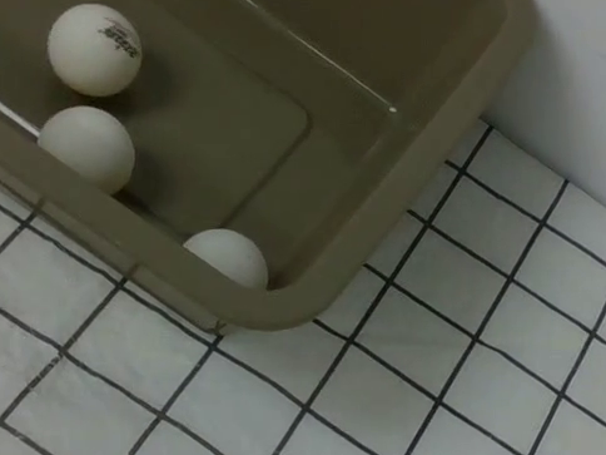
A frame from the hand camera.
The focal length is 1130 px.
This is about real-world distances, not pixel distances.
What is the direct line distance between the point at column 450, row 209 and the point at column 89, row 440? Round it.

~21 cm.

What is the direct line distance between the point at column 143, row 346 and the point at column 380, row 346? Round it.

~11 cm.

What is the direct line distance between the point at column 564, row 421 and the point at column 570, row 95? Round it.

~16 cm.

Tell me the distance from the viewpoint to the point at column 570, row 95. Round it.

~56 cm.

